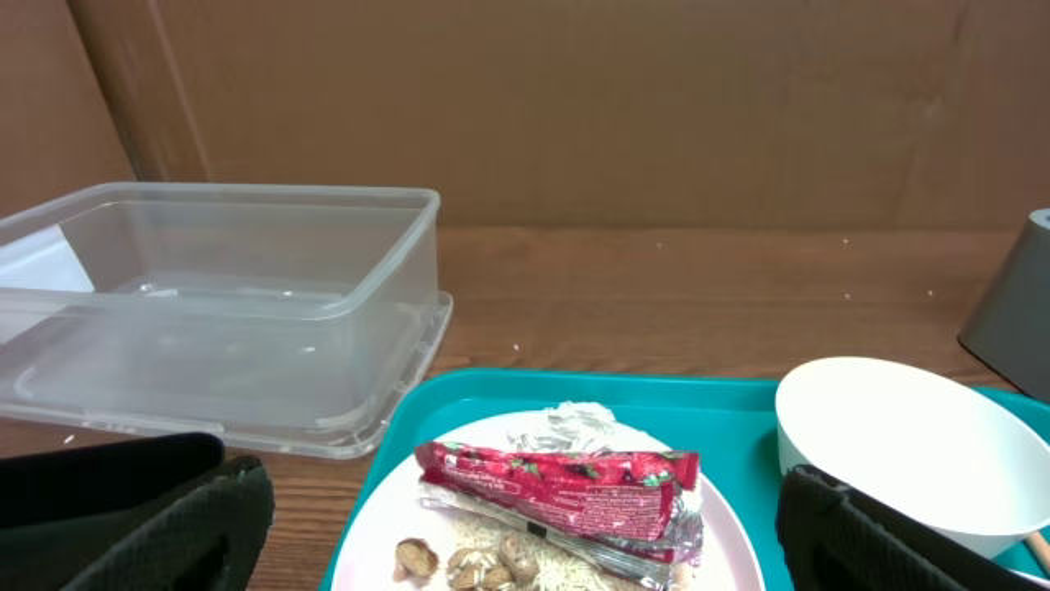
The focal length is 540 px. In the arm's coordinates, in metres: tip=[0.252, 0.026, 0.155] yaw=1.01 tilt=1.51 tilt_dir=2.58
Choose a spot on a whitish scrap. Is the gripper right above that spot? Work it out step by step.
Whitish scrap: pixel (558, 429)
Spot straight below the gripper: below the image
Error right in the image ~ 0.016 m
Error up in the image ~ 0.144 m
Image right, in the arm's axes = (cos(yaw), sin(yaw)) = (cos(1.01), sin(1.01)) = (0.532, 0.847)
Image up, in the arm's axes = (-sin(yaw), cos(yaw)) = (-0.847, 0.532)
Move = error right * image right + error up * image up = 0.016 * (0.532, 0.847) + 0.144 * (-0.847, 0.532) = (-0.113, 0.090) m
Target = tip + move = (0.252, 0.026) + (-0.113, 0.090) = (0.139, 0.116) m
Length of the move = sqrt((-0.113)**2 + 0.090**2) = 0.144 m
Lined up (within 0.02 m)? 0.144 >= 0.02, so no
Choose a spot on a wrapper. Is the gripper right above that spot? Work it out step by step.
Wrapper: pixel (558, 483)
Spot straight below the gripper: below the image
Error right in the image ~ 0.013 m
Error up in the image ~ 0.101 m
Image right, in the arm's axes = (cos(yaw), sin(yaw)) = (cos(1.01), sin(1.01)) = (0.532, 0.847)
Image up, in the arm's axes = (-sin(yaw), cos(yaw)) = (-0.847, 0.532)
Move = error right * image right + error up * image up = 0.013 * (0.532, 0.847) + 0.101 * (-0.847, 0.532) = (-0.079, 0.065) m
Target = tip + move = (0.252, 0.026) + (-0.079, 0.065) = (0.173, 0.091) m
Length of the move = sqrt((-0.079)**2 + 0.065**2) = 0.102 m
Lined up (within 0.02 m)? 0.102 >= 0.02, so no
